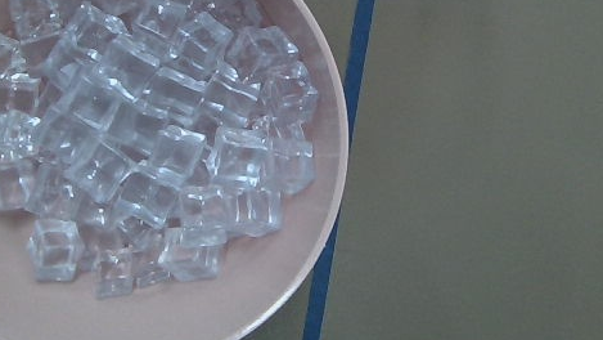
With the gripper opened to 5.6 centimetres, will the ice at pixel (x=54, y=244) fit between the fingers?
Yes
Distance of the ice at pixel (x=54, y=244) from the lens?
Approx. 30.0 centimetres
